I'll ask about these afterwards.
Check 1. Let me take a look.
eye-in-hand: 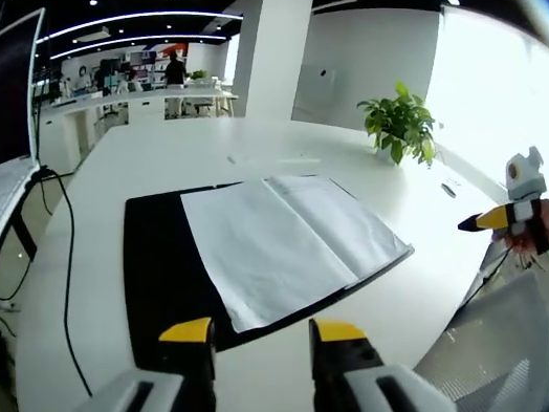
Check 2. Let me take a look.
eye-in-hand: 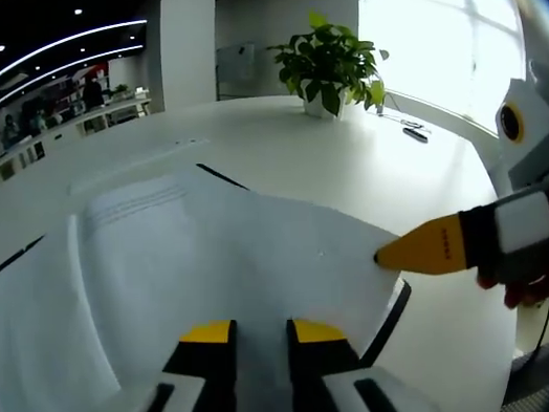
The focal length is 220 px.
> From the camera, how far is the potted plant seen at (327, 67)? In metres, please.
0.545
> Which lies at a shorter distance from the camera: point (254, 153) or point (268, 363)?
point (268, 363)
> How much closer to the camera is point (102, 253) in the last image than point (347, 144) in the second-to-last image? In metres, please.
0.868
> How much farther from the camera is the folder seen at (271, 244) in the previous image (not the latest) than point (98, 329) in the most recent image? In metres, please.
0.232
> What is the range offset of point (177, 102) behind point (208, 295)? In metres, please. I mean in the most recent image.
2.186
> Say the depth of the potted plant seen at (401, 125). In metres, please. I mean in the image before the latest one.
0.766
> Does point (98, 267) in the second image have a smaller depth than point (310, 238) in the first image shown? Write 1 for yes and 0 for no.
1
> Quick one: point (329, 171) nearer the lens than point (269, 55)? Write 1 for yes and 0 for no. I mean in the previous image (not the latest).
1
